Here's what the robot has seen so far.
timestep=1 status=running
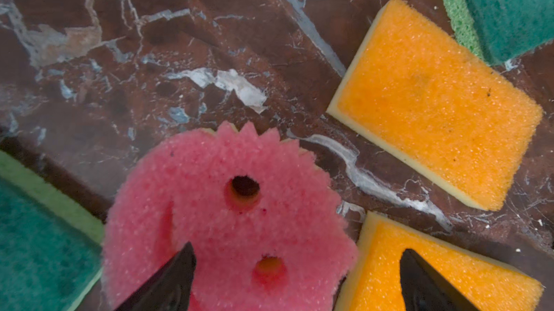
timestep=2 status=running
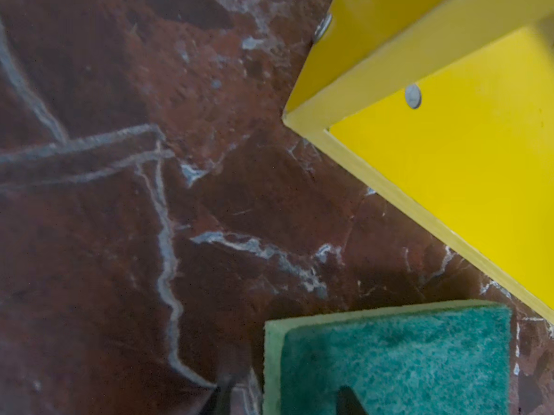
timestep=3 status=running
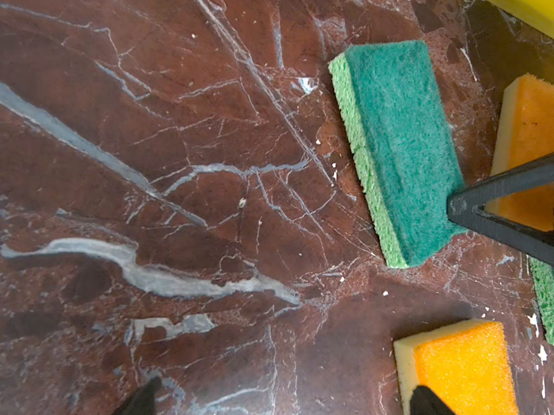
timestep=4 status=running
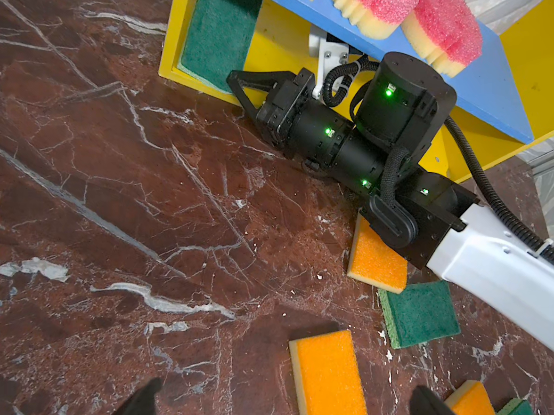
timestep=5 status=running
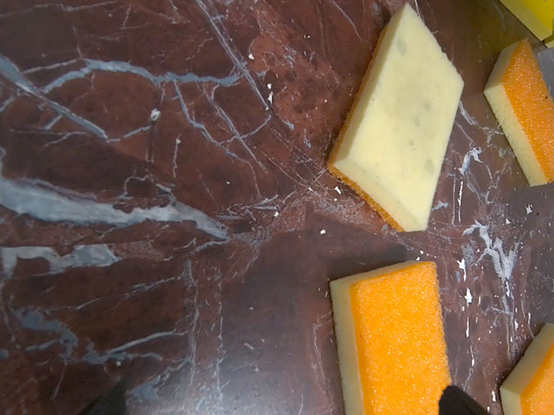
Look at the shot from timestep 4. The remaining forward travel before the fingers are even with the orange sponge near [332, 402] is 14 centimeters.
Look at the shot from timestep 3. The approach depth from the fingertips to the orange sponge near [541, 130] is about 18 centimeters.
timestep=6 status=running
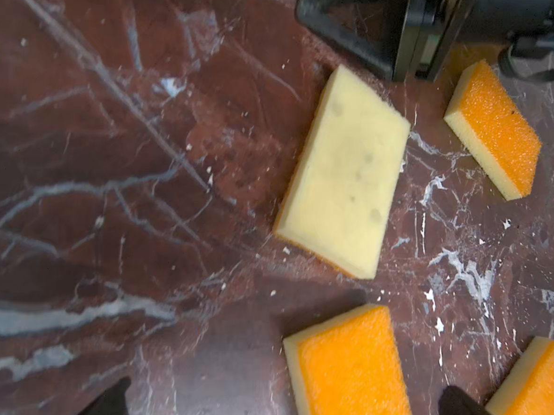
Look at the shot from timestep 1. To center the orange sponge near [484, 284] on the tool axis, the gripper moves 11 centimeters right and 5 centimeters down.
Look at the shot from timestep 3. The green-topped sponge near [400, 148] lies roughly 15 centimeters from the fingertips.
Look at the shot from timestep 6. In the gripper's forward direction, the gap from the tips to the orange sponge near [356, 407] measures 6 centimeters.
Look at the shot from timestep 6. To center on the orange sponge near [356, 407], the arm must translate right.
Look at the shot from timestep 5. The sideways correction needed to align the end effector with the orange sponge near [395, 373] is 6 centimeters right.
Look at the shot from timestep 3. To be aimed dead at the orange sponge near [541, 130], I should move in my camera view up.
